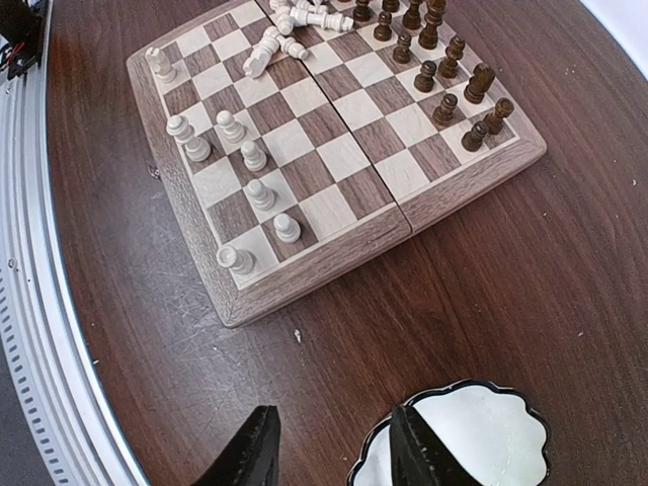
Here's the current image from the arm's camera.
Question: Give the pixel coordinates of a white bowl.
Answer: 476,426

